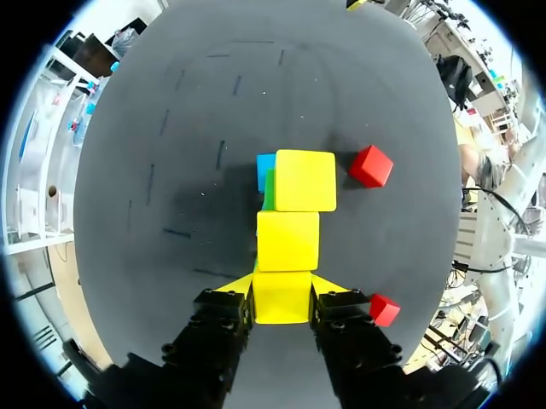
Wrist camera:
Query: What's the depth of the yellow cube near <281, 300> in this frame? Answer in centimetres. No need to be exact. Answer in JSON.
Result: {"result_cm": 9}
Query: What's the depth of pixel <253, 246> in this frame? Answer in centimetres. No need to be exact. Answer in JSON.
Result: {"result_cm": 17}
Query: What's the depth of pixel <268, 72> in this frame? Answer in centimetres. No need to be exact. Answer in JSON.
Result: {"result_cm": 17}
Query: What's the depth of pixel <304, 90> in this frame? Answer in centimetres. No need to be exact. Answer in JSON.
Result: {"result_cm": 18}
